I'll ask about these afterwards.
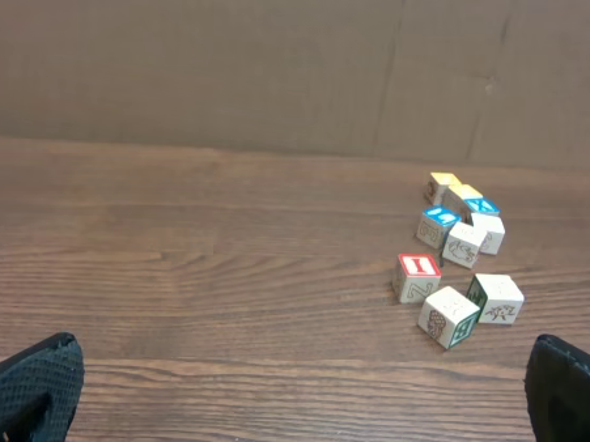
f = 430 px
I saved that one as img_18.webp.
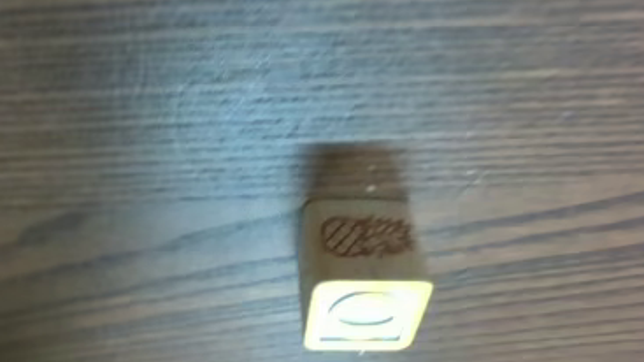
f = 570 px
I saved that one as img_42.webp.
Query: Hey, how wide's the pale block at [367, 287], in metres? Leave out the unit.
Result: 0.031
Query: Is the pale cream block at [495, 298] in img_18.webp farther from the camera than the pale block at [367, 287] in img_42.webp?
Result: yep
